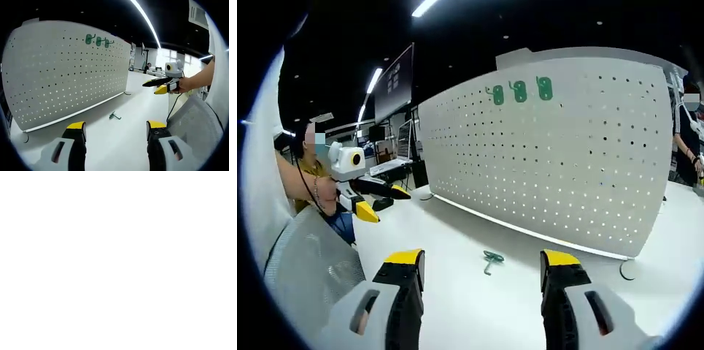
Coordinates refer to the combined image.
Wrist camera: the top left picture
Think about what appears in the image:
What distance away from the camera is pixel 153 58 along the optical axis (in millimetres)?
4730

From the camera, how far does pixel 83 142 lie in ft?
0.201

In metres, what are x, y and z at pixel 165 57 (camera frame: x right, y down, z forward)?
(3.573, -2.123, 4.303)

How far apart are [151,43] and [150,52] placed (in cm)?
79.2

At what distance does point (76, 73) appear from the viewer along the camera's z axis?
0.827ft

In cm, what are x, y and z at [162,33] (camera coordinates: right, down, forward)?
(234.9, -270.2, 249.0)

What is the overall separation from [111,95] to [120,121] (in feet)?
0.676

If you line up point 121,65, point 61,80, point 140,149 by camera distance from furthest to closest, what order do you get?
point 121,65
point 61,80
point 140,149

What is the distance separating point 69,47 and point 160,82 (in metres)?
0.385

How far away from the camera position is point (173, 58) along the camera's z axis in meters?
4.003

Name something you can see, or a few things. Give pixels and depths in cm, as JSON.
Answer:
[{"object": "white pegboard mounting plate", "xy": [68, 71], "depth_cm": 22.2}, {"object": "loose green hook assembly", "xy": [114, 115], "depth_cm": 31.5}]

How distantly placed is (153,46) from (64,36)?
589.0 cm

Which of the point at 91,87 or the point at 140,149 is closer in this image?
the point at 140,149

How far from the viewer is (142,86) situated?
785mm

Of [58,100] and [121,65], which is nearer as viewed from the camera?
[58,100]

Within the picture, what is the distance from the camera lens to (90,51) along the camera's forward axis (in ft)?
0.881

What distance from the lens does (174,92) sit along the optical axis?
0.267 metres

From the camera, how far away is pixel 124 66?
0.499m
